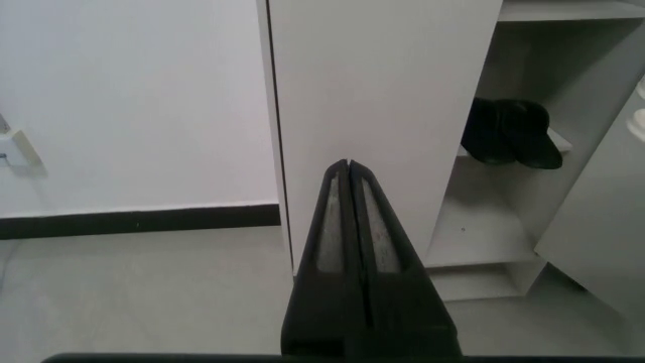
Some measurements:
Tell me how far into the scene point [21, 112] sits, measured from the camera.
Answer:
From the viewpoint of this photo, point [21, 112] is 68.2 centimeters away.
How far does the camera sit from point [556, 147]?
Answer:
Point [556, 147] appears at a camera distance of 57.0 centimeters.
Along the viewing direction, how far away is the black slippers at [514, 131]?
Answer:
In camera coordinates, the black slippers at [514, 131] has a depth of 59.5 centimeters.
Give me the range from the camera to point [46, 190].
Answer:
From the lens, point [46, 190] is about 80.7 centimeters away.
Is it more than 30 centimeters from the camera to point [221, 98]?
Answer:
Yep
